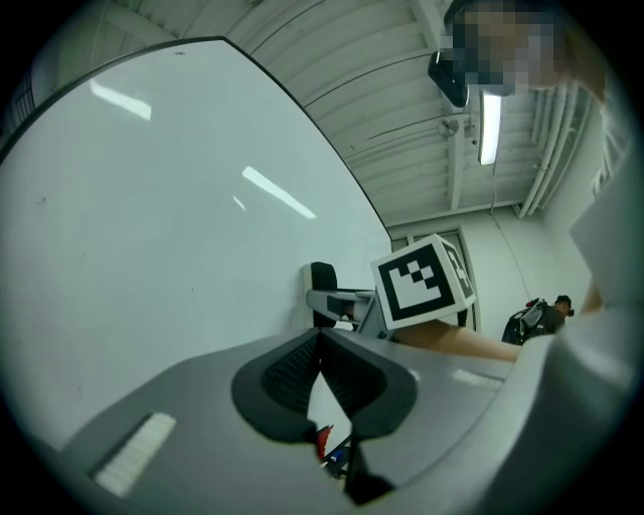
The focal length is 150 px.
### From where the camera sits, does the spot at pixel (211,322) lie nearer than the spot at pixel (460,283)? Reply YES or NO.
NO

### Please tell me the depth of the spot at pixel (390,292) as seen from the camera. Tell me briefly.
About 12.4 centimetres.

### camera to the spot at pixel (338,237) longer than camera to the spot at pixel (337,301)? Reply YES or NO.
YES

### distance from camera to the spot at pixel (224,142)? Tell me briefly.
Looks like 15.3 centimetres.

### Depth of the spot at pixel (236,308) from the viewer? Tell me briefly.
I'd say 15.1 centimetres.

